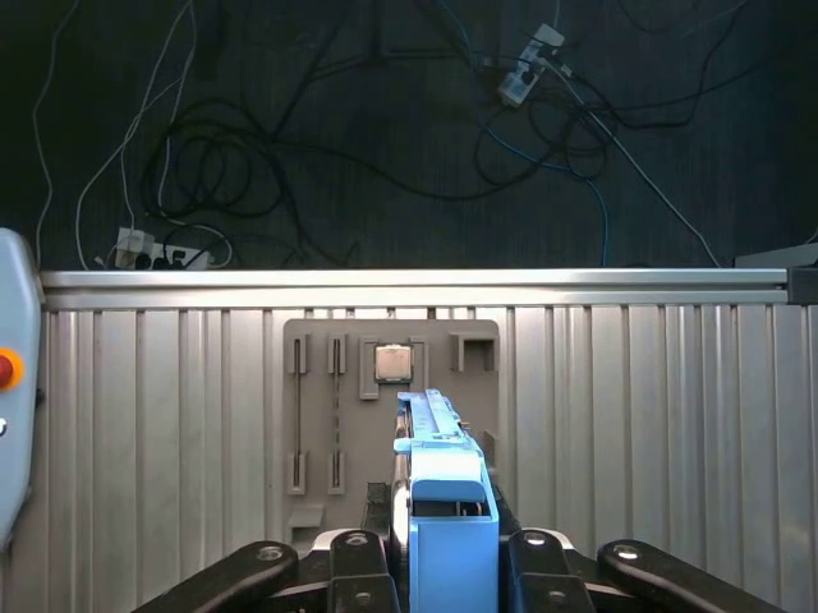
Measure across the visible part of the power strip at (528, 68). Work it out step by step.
True span ≈ 23.5 cm
Opposite edges: (506, 102), (554, 30)
Span in the image = √((554 - 506)² + (102 - 30)²) = 87 px
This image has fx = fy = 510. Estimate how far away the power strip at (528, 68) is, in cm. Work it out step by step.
Distance = focal length × true span / span in the image = 510 × 23.5 / 87 = 137.8 cm
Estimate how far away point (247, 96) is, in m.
1.281
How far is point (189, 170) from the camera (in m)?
1.269
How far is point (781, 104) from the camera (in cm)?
134.3
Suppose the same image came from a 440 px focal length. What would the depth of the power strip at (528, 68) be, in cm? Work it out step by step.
Distance = focal length × true span / span in the image = 440 × 23.5 / 87 = 118.9 cm
